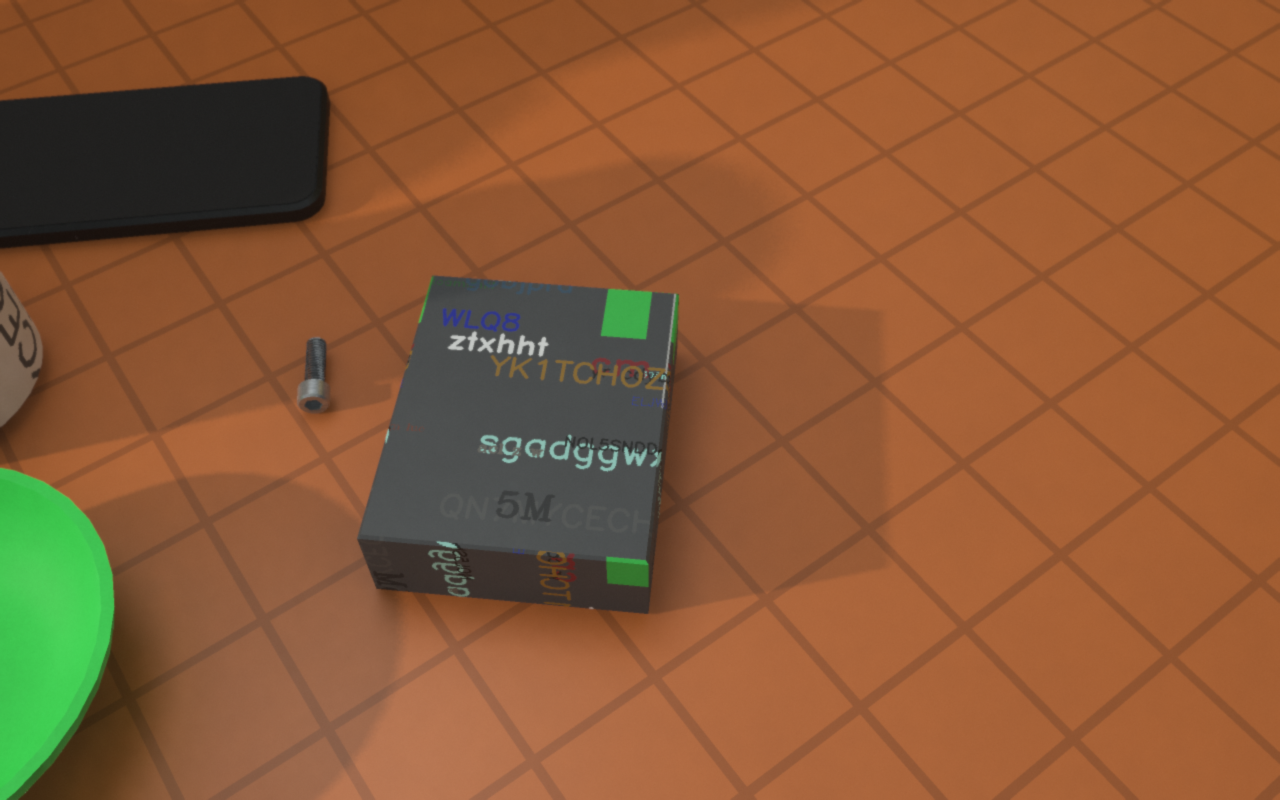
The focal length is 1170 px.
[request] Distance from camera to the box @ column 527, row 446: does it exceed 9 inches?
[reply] yep
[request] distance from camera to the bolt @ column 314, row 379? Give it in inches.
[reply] 13.3 inches
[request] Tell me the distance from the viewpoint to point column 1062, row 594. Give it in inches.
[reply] 12.0 inches
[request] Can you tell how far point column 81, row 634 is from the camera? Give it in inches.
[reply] 11.3 inches
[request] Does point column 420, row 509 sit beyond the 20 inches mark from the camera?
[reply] nope
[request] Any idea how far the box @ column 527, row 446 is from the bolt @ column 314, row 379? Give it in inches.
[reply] 3.0 inches
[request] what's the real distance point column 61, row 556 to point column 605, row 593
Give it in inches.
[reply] 5.4 inches
